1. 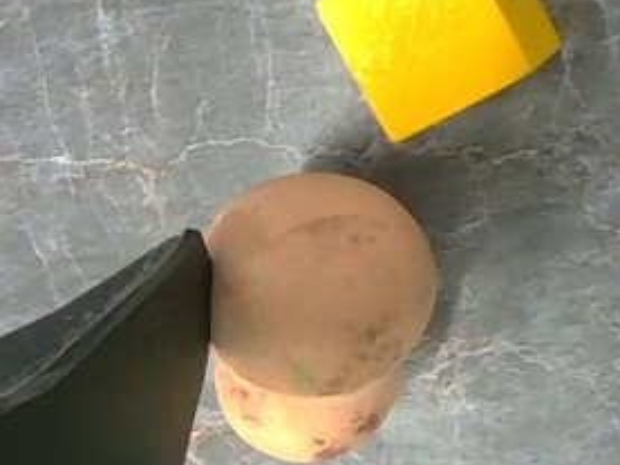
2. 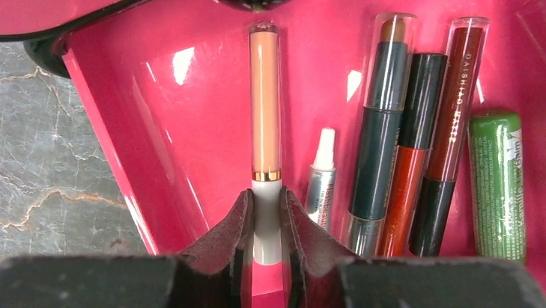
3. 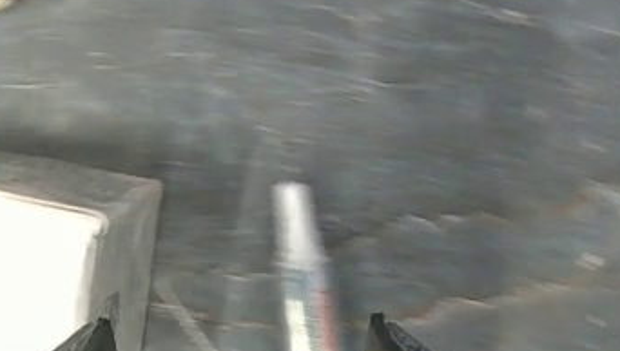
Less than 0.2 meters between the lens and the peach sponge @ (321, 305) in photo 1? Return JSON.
{"result": true}
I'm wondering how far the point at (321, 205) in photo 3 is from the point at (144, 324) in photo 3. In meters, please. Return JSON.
{"result_m": 0.053}
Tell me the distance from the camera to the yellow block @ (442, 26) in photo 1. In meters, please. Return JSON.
{"result_m": 0.136}
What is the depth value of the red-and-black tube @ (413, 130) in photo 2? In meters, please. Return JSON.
{"result_m": 0.135}
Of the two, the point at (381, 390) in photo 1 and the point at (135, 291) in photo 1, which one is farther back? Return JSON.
{"result": "point at (381, 390) in photo 1"}
